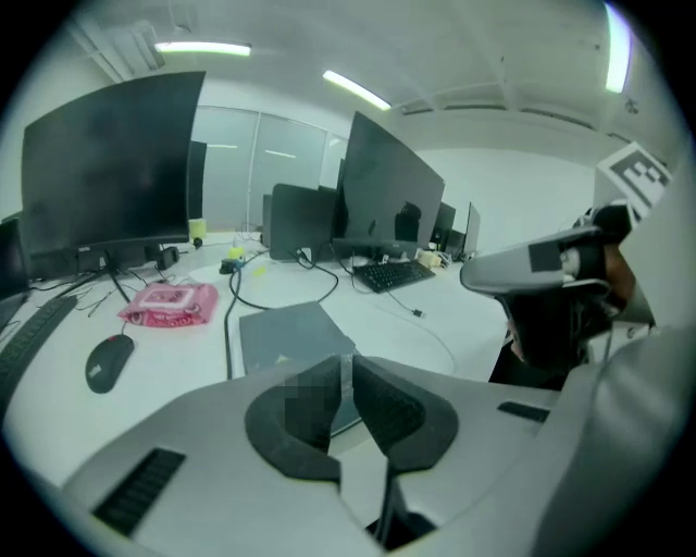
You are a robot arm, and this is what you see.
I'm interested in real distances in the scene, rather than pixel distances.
how far between point (228, 353) and point (350, 349)
Answer: Approx. 16.7 cm.
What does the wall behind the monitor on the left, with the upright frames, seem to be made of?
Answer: It seems to be made of glass panels set in frames.
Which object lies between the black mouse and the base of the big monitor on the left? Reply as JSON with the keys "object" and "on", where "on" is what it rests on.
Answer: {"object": "pink packet", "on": "white desk"}
Depth to point (350, 349), please.
Answer: Approx. 22.2 cm.
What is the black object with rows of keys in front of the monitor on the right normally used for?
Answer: It is a keyboard, used for typing text and commands into a computer.
Find the real distance, not the image one, between the spot at (286, 336) and point (199, 322).
Answer: Approx. 15.8 cm.
Of point (199, 322) and point (328, 168), which has the smaller depth?
Answer: Point (199, 322).
